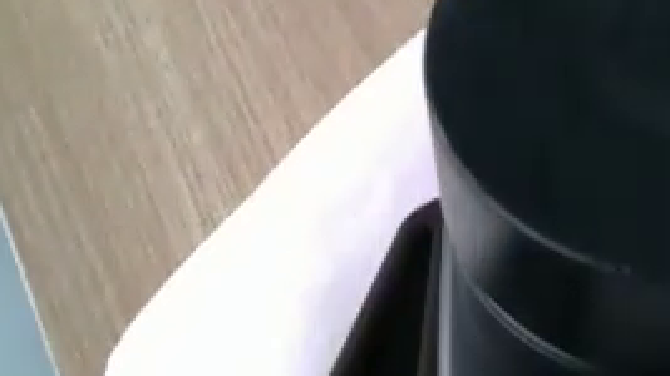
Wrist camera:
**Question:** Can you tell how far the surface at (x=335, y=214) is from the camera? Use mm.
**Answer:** 251

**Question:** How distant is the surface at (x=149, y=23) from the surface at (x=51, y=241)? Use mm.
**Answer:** 107

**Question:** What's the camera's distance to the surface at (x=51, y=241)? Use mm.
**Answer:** 368

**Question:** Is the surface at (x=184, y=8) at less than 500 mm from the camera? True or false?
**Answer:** true

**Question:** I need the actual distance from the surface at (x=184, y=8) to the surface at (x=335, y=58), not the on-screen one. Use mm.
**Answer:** 76

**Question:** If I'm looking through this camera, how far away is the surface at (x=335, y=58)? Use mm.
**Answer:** 373

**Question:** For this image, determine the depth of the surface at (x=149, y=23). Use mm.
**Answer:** 402

